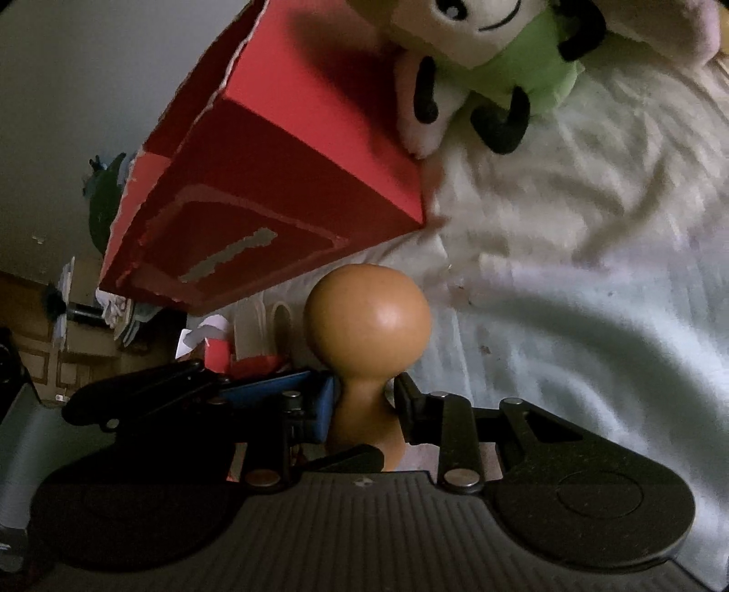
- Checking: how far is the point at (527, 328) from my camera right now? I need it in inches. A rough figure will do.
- 5 inches
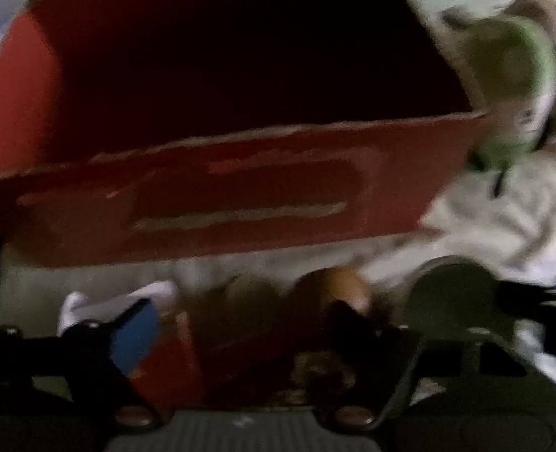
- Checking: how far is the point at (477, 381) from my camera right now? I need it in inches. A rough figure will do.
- 3 inches
